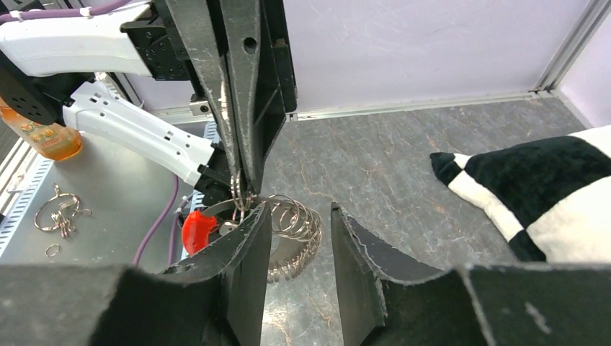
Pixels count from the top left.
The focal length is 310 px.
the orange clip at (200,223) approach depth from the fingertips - 16 mm
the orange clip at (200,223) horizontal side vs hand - Left
